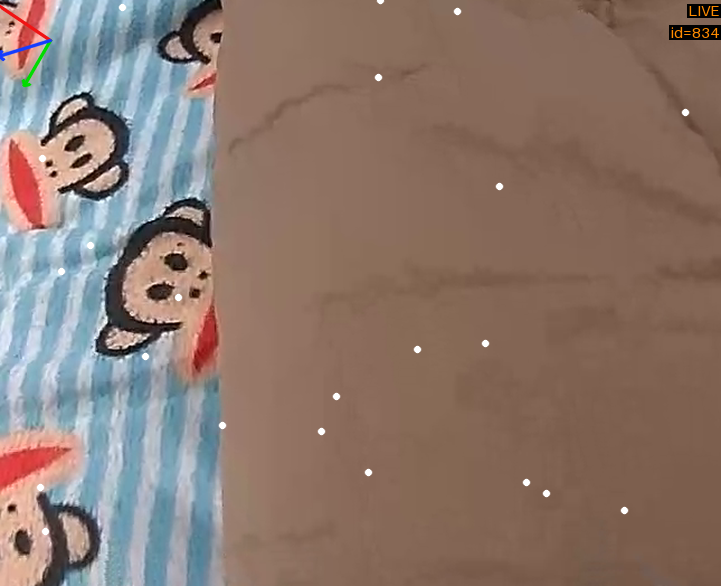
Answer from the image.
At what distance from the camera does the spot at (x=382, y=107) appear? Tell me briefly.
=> Looks like 20.4 cm.
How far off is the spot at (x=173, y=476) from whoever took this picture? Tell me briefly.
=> The depth is 23.6 cm.
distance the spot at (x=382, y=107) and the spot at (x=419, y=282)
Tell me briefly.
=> Estimated: 6.1 cm.
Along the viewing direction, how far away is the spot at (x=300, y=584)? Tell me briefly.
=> I'd say 15.1 cm.
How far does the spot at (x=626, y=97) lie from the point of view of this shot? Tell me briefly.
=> Looks like 19.2 cm.
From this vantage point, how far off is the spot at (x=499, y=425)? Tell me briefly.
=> 15.9 cm, roughly.
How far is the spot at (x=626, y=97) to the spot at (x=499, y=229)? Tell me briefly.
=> That's roughly 6.3 cm.
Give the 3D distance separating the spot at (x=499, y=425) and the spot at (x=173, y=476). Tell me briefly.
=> approx 13.3 cm
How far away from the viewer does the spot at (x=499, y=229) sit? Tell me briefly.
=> Estimated at 18.1 cm.
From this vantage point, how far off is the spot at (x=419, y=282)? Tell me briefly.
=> Looks like 17.8 cm.
